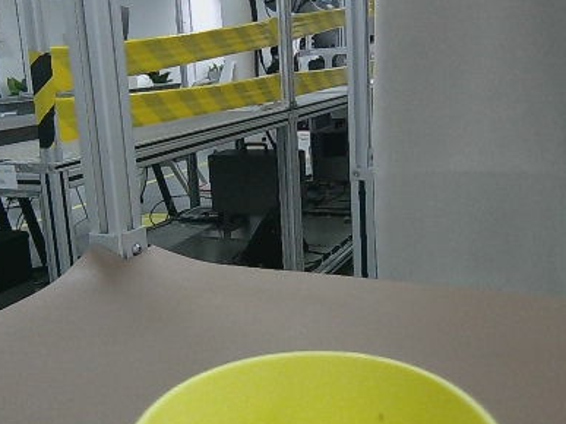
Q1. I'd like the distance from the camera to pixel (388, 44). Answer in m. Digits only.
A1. 1.009

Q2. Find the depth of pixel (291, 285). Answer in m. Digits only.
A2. 0.488

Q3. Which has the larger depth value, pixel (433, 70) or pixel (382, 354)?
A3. pixel (433, 70)

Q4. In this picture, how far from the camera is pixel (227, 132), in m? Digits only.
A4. 1.918

